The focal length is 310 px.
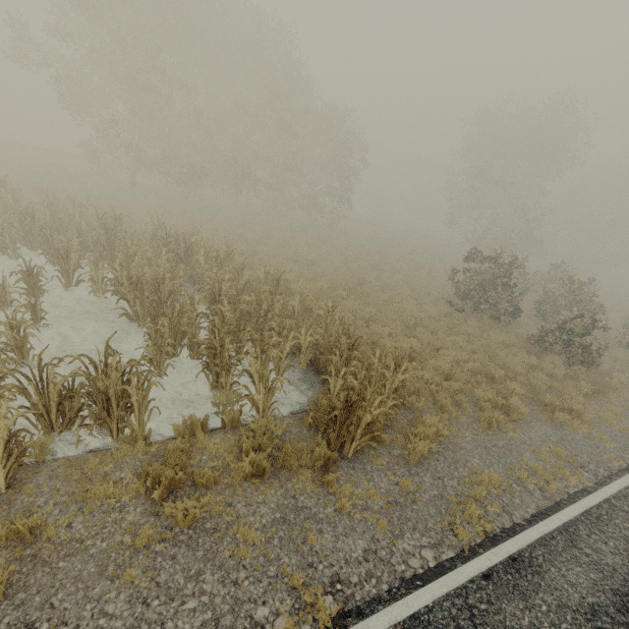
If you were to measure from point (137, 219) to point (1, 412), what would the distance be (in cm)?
1740

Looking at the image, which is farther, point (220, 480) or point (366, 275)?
point (366, 275)

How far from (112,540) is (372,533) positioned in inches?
140

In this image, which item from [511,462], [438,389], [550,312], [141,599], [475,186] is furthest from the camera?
[475,186]

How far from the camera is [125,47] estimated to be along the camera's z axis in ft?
68.8

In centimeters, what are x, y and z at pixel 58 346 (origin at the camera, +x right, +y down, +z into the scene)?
(-656, 82, 806)

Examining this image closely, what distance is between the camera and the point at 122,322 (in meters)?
9.50

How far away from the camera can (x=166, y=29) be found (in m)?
22.3

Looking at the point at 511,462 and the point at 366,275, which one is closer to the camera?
the point at 511,462

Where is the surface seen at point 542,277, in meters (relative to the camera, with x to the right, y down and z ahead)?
(19.87, -3.22, 27.47)

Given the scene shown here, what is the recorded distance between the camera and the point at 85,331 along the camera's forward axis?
8.81m

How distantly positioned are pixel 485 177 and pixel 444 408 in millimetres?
32012

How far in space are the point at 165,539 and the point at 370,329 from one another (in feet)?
30.3

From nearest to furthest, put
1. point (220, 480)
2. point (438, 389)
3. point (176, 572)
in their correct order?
point (176, 572) → point (220, 480) → point (438, 389)

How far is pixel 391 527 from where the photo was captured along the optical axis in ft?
16.4

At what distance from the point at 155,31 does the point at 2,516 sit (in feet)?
92.7

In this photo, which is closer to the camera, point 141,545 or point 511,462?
point 141,545

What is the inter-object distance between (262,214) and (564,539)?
31231 mm

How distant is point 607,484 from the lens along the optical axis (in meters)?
7.00

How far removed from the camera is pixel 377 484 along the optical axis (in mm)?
5691

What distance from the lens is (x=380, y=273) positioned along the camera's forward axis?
21.6 metres

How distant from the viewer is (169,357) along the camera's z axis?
779cm
